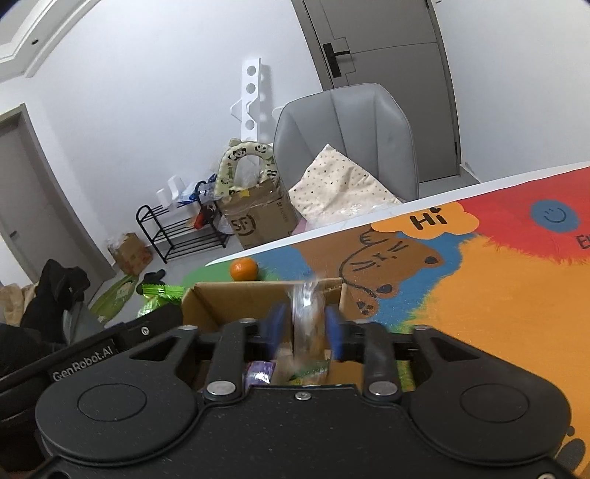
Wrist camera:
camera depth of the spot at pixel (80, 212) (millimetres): 1952
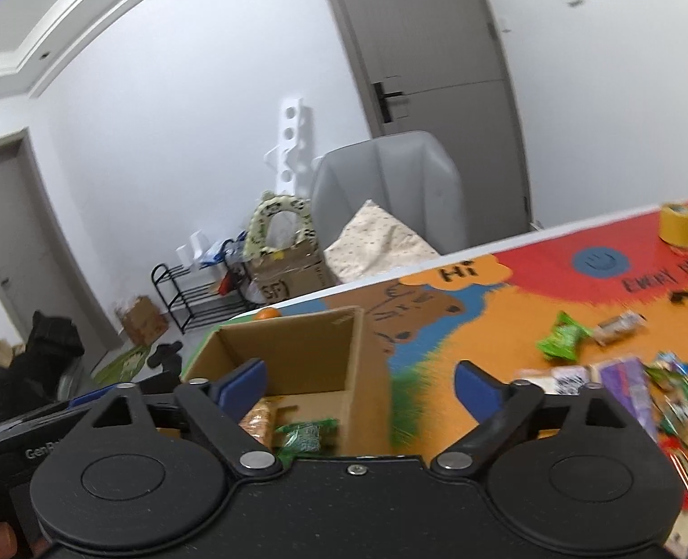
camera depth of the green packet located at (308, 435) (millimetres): 259
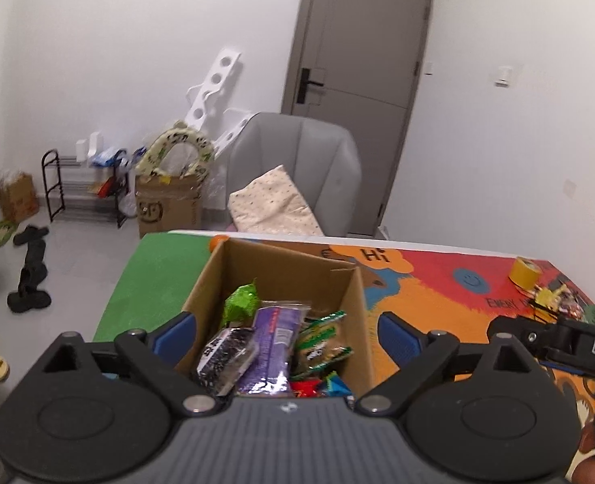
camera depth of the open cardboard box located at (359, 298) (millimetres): 291
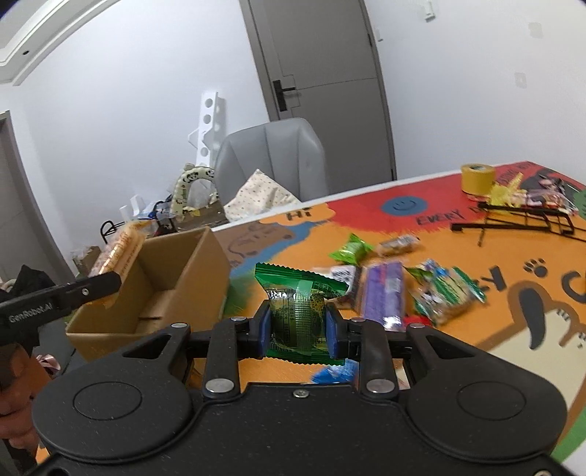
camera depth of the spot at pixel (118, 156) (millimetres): 1786
